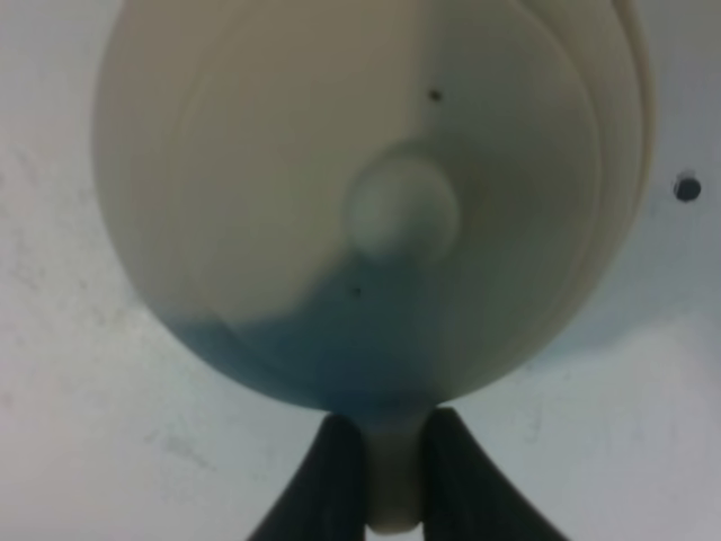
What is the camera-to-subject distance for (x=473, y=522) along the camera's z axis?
81mm

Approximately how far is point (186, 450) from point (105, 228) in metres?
0.063

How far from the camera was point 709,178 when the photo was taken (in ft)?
0.567

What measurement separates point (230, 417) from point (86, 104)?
0.088m

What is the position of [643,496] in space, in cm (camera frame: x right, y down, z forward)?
(7.9, 6.2, 19.1)

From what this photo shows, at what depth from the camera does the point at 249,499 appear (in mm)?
189

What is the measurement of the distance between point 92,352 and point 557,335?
0.400ft

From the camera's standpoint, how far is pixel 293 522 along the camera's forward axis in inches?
3.27

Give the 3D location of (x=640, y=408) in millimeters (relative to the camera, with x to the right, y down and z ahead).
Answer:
(76, 36, 186)

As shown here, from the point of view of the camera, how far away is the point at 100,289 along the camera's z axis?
0.176 metres

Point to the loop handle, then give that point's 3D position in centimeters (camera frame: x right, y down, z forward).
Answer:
(391, 496), at (0.5, 3.5, 10.7)

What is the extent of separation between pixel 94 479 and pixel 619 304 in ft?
0.489

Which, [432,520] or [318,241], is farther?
[318,241]

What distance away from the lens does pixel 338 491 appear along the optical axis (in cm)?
9.0

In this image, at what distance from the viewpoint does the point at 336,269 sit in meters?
0.149

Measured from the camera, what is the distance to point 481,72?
142 millimetres

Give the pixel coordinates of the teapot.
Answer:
(372, 202)
